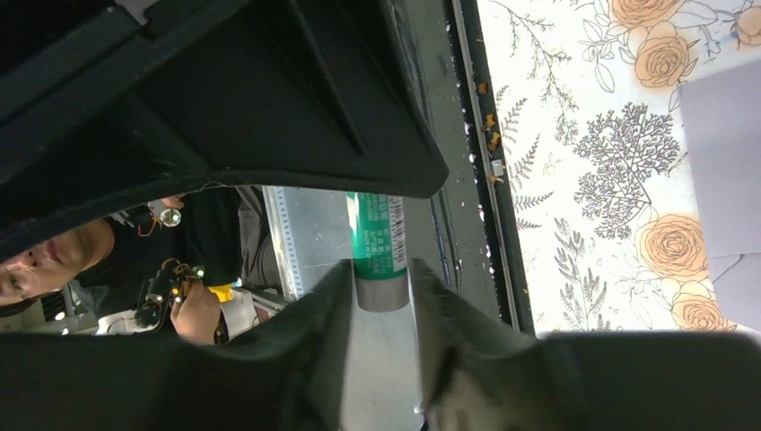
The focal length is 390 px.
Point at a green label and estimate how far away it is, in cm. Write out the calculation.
Location: (376, 211)
Edges: (352, 237), (404, 233)
Size in pixels = sqrt((404 - 352)^2 + (237 - 233)^2) = 52 px
Actual size: about 1.8 cm
Distance = focal length * actual size / size in pixels = 390 * 1.8 / 52 = 13.5 cm
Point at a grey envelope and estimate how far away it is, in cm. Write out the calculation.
Location: (720, 99)
Edges: (720, 74), (720, 311)
Size in pixels = 311 - 74 = 237 px
Actual size: about 12.5 cm
Distance = focal length * actual size / size in pixels = 390 * 12.5 / 237 = 20.6 cm
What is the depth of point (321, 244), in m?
0.621
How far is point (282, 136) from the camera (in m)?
0.092
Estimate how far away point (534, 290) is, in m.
0.311
